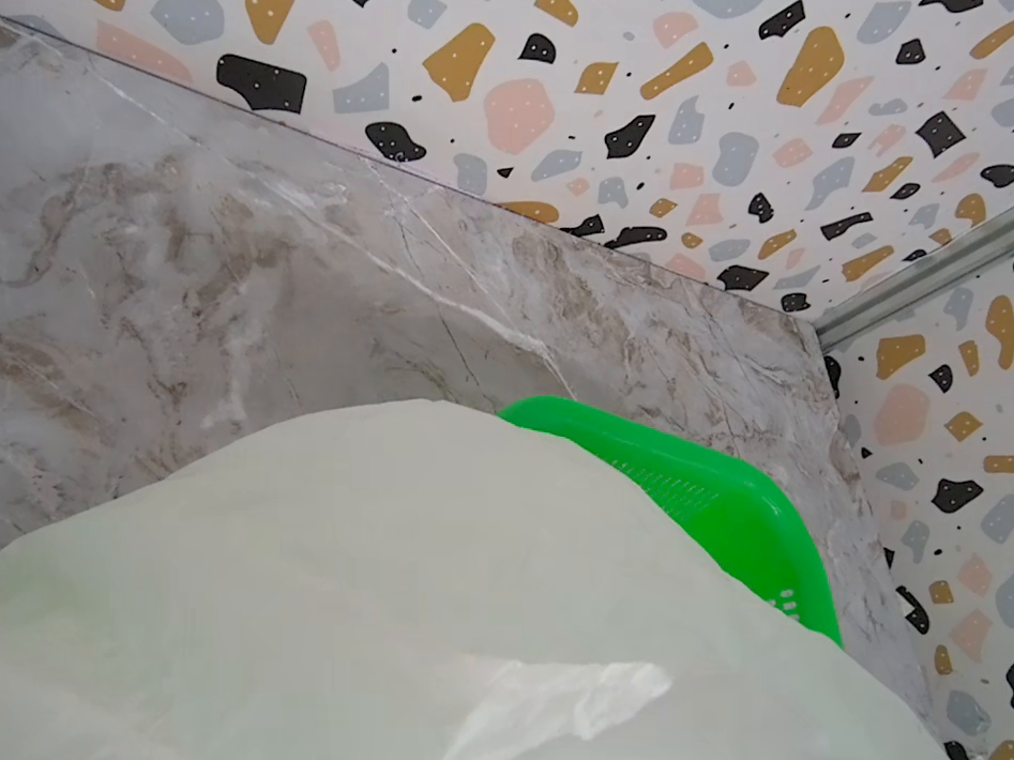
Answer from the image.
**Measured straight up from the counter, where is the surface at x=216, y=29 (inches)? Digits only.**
0.9

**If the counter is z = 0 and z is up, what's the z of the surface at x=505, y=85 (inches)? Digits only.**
2.8

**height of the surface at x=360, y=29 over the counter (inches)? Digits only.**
2.4

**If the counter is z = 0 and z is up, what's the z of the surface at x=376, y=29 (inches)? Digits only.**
2.6

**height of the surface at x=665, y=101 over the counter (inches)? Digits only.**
4.5

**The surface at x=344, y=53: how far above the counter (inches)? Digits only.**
1.7

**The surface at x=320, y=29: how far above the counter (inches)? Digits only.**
2.0

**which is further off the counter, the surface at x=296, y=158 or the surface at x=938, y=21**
surface at x=938, y=21

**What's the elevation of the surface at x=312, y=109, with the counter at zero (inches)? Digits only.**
0.0

